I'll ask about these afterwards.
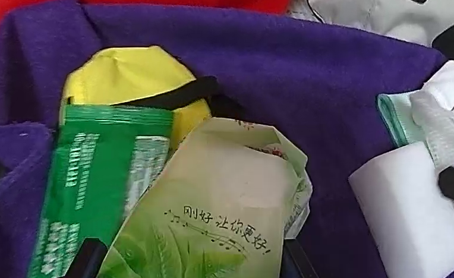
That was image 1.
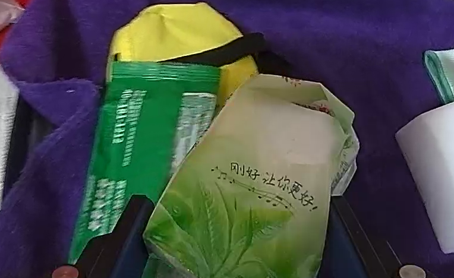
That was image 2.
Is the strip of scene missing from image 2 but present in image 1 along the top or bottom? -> Top
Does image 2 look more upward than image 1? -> No
